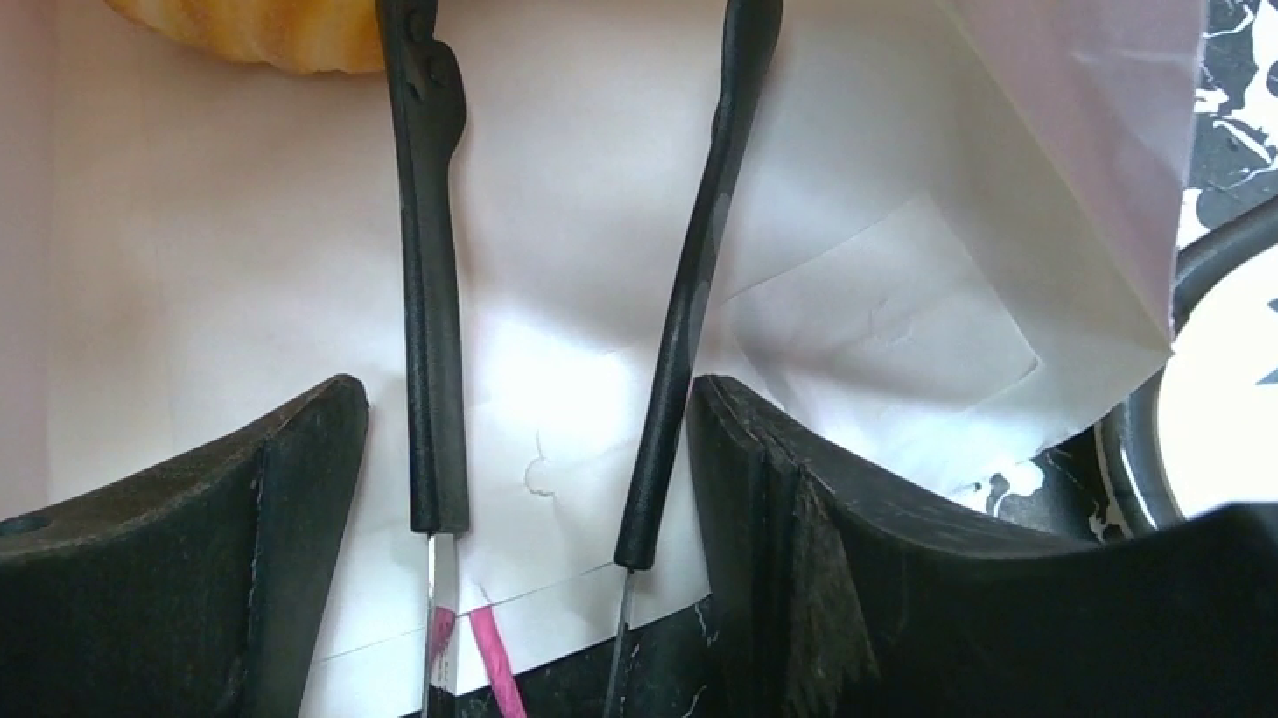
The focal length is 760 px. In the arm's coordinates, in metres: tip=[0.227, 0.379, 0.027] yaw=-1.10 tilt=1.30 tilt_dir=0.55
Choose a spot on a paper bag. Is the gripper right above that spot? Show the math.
Paper bag: pixel (954, 60)
Spot straight below the gripper: (537, 404)
Gap right in the picture ≈ 0.094 m
Gap up in the picture ≈ 0.069 m
Picture right, in the arm's axes = (cos(yaw), sin(yaw)) = (cos(-1.10), sin(-1.10)) = (0.454, -0.891)
Picture up, in the arm's axes = (-sin(yaw), cos(yaw)) = (0.891, 0.454)
Move = gap right × picture right + gap up × picture up = 0.094 × (0.454, -0.891) + 0.069 × (0.891, 0.454) = (0.104, -0.052) m
Goal = tip + move = (0.227, 0.379) + (0.104, -0.052) = (0.331, 0.327) m
Length of the move = √(0.104² + (-0.052)²) = 0.116 m
Lined up (within 0.02 m)? 0.116 ≥ 0.02, so no
